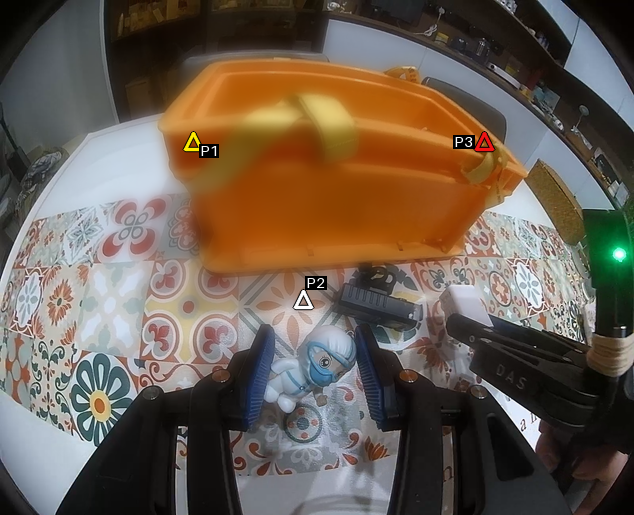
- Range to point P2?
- Around 21.5 cm.
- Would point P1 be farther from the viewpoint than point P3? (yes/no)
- No.
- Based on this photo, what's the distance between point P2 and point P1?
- Around 15.6 cm.
